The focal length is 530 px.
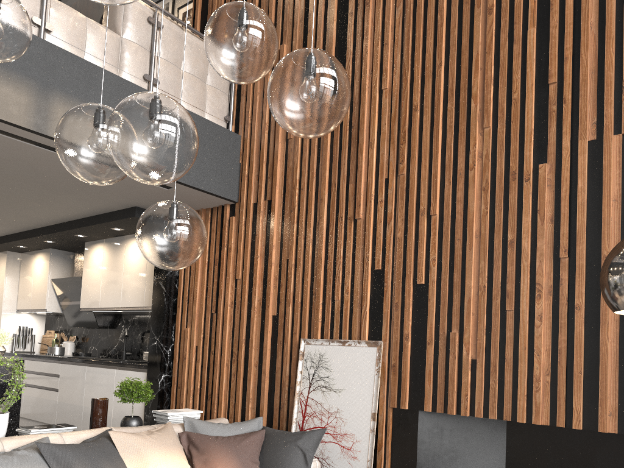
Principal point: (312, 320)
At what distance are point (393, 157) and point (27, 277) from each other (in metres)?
5.77

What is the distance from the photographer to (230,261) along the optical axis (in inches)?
185

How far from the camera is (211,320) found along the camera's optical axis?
15.9ft

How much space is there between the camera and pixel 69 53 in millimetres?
3523

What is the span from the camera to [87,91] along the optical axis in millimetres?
3619

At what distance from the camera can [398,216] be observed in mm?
3707

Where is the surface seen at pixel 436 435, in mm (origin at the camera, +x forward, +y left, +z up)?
(3537, -826, -760)

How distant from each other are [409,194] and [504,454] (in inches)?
73.7

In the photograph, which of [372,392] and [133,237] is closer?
[372,392]

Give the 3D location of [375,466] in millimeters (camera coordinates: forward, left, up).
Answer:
(3678, -439, -1004)

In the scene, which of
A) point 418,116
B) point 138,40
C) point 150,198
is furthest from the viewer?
point 150,198

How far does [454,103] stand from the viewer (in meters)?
3.52

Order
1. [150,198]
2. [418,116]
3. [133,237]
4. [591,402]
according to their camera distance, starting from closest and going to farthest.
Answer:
1. [591,402]
2. [418,116]
3. [150,198]
4. [133,237]

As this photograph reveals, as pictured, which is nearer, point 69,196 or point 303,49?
point 303,49

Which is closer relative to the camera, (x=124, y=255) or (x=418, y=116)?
(x=418, y=116)

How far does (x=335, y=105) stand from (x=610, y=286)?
86 cm

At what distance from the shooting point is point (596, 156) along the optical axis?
2971 millimetres

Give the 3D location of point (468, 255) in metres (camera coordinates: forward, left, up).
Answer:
(3.36, -0.98, 0.41)

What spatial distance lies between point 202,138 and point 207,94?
449 mm

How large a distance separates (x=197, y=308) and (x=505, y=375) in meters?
2.87

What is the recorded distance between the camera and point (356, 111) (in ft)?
13.1

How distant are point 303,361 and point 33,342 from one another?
5248 mm

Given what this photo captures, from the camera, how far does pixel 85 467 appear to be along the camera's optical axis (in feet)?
9.17
